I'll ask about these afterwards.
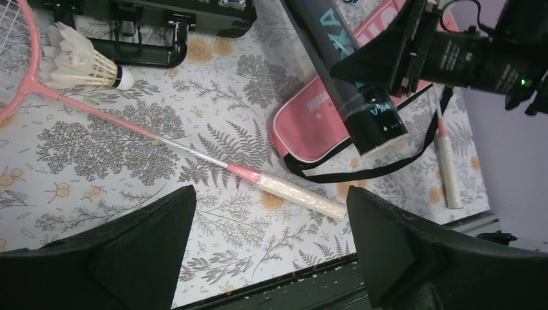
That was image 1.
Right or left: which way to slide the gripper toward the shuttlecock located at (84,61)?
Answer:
left
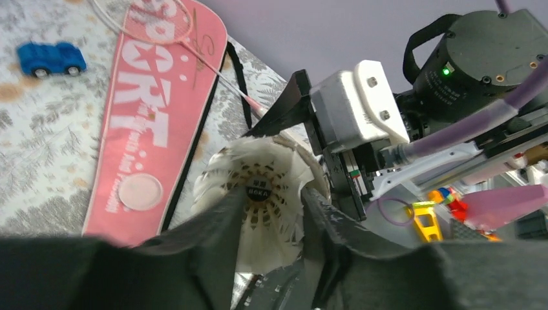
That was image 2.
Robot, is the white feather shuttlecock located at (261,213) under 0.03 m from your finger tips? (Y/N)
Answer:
Y
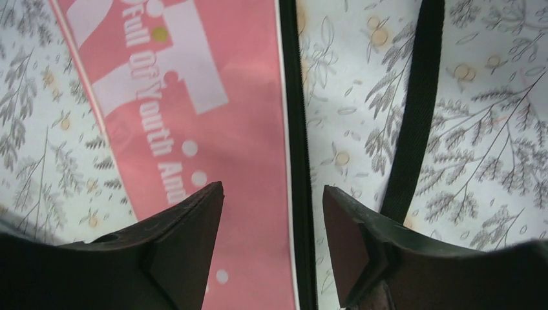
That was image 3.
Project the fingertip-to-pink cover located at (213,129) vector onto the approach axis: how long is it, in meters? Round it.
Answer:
0.06
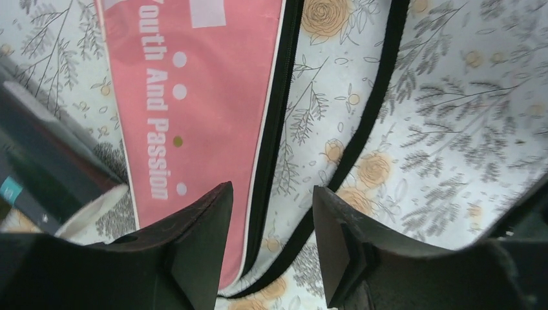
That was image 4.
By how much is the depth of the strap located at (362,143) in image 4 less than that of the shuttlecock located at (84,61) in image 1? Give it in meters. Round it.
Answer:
0.04
